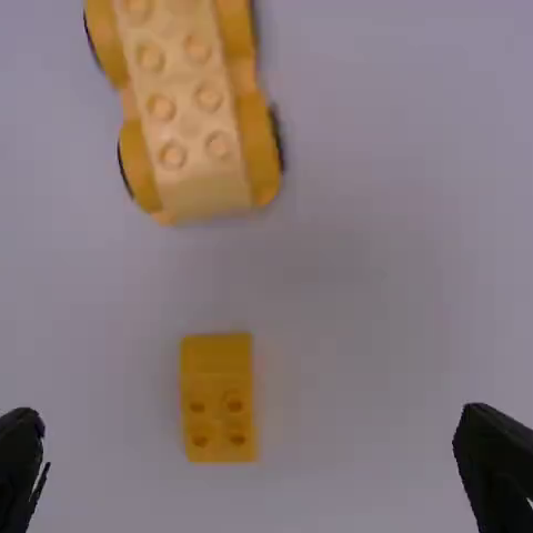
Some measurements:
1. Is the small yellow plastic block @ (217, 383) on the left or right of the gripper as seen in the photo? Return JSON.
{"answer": "left"}
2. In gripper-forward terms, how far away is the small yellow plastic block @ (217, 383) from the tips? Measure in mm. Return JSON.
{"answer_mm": 63}
